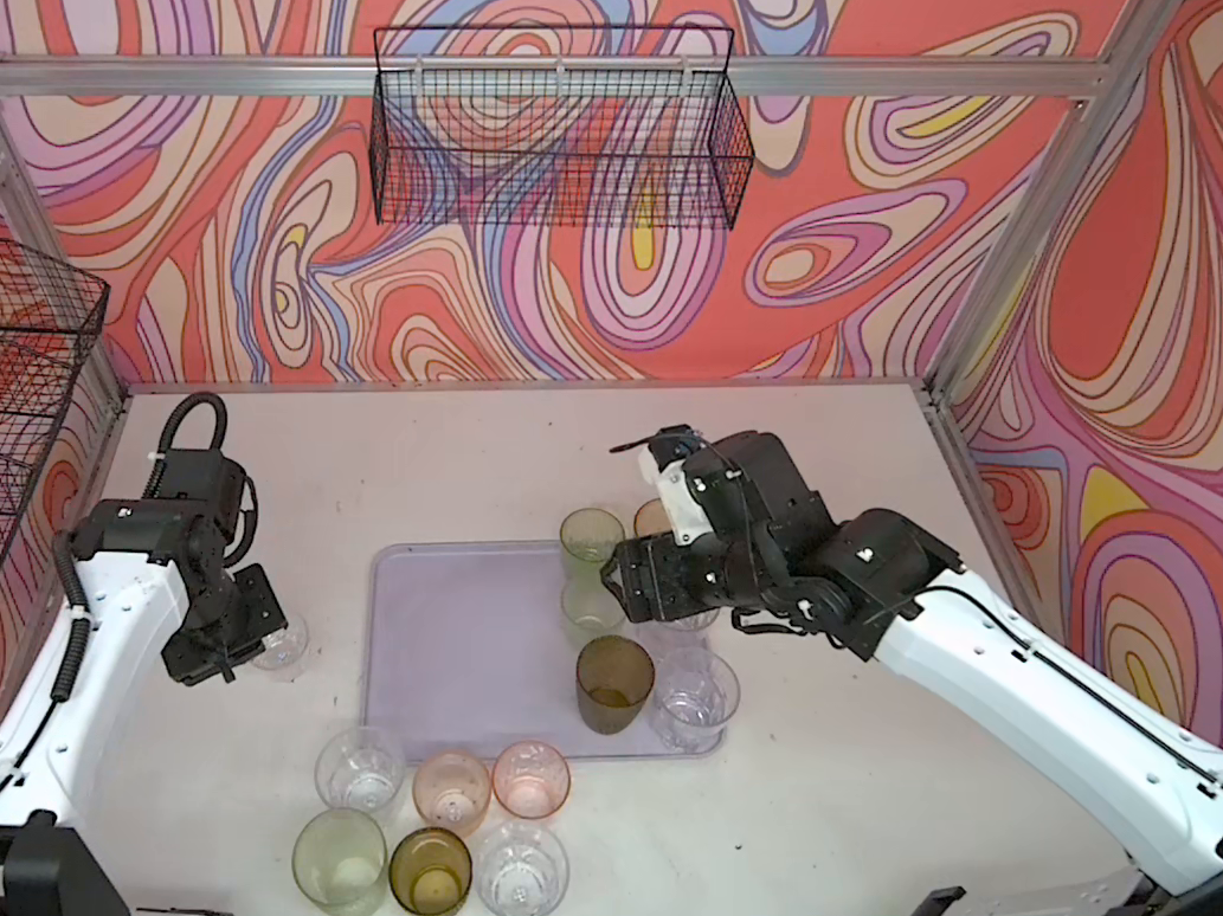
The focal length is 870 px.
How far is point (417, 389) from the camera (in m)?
1.260
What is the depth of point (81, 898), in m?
0.418
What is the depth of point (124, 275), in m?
1.113
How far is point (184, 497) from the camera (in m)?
0.648
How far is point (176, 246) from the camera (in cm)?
109.0
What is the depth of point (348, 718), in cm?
91.4
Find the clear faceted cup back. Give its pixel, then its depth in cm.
(700, 697), 92.0 cm
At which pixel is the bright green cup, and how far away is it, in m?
(591, 533), 0.980 m
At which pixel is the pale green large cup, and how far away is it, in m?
(338, 859), 0.832 m
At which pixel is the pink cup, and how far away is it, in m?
(530, 779), 0.870 m
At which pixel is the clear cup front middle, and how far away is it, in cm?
(525, 869), 82.4 cm
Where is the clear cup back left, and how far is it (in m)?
(364, 766), 0.869 m
